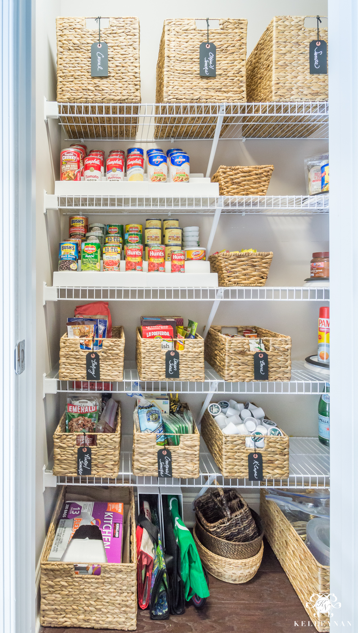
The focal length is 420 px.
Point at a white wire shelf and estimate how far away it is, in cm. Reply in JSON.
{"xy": [189, 204], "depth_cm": 162.4}
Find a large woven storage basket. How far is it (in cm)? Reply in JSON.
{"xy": [90, 590], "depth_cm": 135.7}
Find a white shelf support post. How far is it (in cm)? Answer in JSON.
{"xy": [215, 138], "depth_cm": 157.0}
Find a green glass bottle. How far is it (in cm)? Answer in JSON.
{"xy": [324, 416], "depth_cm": 173.6}
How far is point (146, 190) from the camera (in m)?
1.520
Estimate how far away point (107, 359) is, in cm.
147.6
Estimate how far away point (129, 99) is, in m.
1.456
